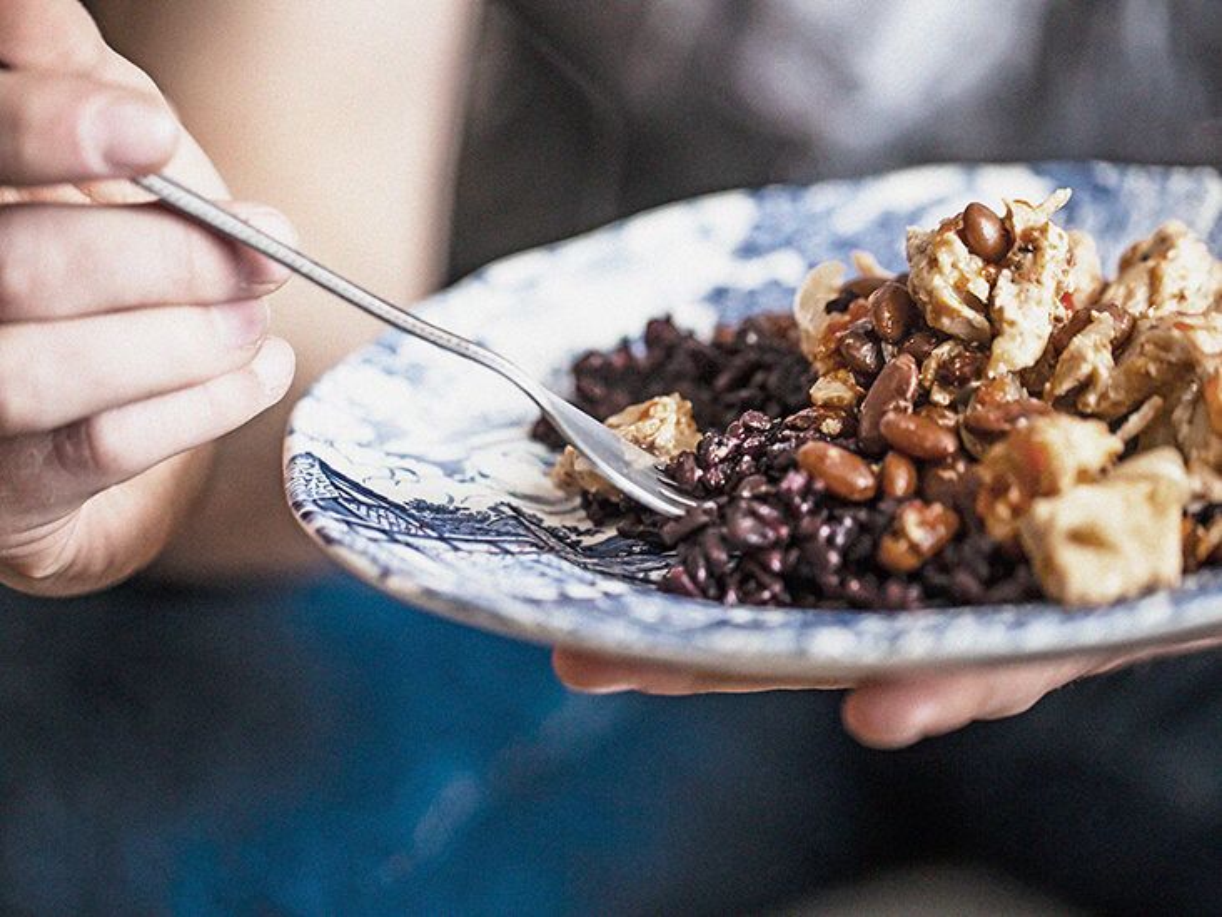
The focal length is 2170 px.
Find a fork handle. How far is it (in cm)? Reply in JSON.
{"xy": [329, 279], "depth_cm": 46.1}
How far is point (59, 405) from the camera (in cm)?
45.2
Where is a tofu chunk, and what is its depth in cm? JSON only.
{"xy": [1110, 531], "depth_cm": 43.8}
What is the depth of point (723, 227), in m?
0.682
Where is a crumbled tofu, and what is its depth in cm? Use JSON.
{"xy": [1029, 284], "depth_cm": 51.6}
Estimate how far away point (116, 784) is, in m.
0.702
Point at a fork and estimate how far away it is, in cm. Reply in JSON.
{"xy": [555, 406], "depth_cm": 53.8}
